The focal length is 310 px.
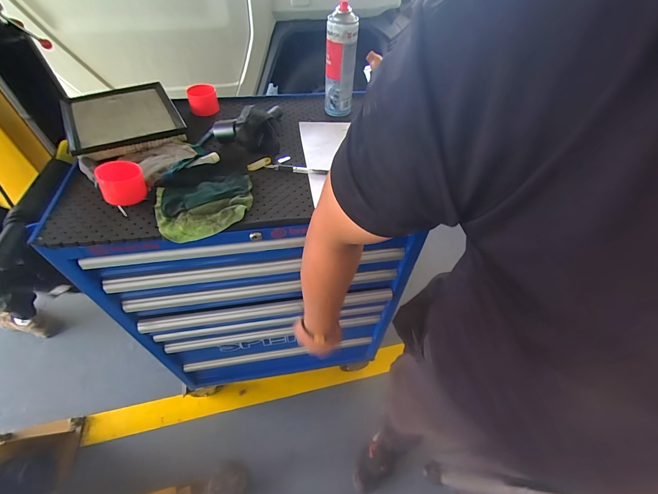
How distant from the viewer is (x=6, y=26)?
3.023ft

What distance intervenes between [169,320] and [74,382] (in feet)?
3.214

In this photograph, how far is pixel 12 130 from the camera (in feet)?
3.835

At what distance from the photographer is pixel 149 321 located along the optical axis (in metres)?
0.694

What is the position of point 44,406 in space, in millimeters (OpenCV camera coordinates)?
(-1108, 622, 1195)

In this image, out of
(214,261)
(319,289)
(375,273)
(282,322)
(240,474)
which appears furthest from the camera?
(240,474)

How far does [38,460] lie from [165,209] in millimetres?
1046

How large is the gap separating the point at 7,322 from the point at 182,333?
43.87 inches

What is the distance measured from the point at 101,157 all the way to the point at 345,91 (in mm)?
528

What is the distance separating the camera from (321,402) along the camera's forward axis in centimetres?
122.5

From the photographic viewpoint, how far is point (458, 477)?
0.420 metres

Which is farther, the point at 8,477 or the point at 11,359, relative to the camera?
the point at 11,359

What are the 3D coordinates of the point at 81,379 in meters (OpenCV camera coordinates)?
(-1.037, 0.554, 1.282)

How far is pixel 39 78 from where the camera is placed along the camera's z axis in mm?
1043

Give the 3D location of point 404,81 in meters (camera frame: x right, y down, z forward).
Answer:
(0.044, -0.096, 0.178)

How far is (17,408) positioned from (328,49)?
5.440 feet

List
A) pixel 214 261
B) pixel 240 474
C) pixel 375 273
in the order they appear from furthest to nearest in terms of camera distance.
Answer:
pixel 240 474
pixel 375 273
pixel 214 261

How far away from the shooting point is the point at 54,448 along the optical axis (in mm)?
1015

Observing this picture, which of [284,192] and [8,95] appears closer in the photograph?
[284,192]

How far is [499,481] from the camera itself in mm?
419

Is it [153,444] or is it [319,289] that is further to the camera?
[153,444]

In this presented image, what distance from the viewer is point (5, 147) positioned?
120.2 centimetres

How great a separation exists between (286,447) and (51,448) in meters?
0.766
